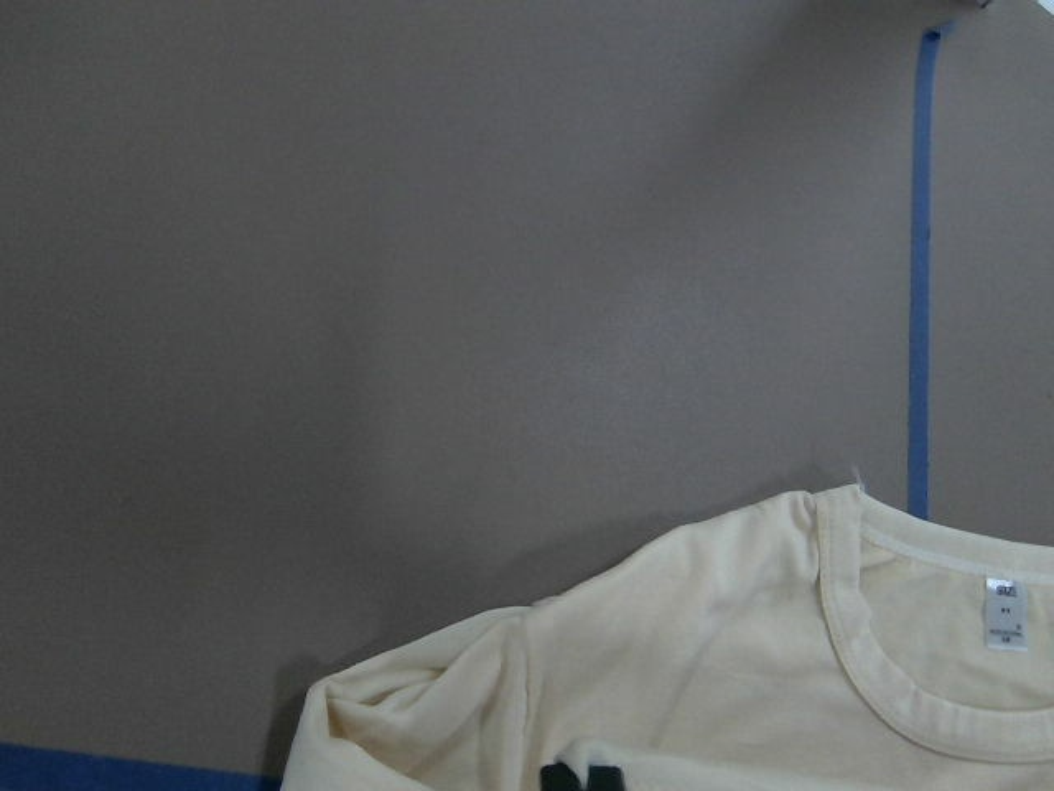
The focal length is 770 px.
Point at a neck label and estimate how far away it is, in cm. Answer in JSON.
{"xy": [1008, 597], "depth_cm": 29.5}
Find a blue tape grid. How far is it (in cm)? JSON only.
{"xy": [27, 767], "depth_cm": 18.1}
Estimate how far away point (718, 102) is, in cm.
30.3
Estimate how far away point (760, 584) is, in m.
0.256
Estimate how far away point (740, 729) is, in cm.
24.2
